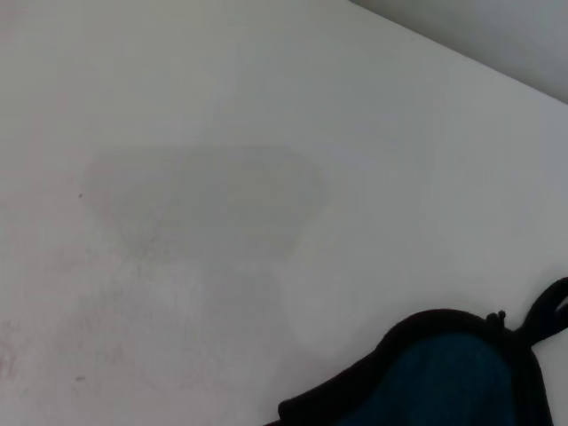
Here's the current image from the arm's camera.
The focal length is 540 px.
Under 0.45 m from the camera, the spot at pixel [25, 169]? Yes.
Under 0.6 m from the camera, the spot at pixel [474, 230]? Yes.
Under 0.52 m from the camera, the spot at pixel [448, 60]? Yes.
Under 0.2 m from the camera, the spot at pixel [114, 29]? No.
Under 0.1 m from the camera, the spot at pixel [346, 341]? No.
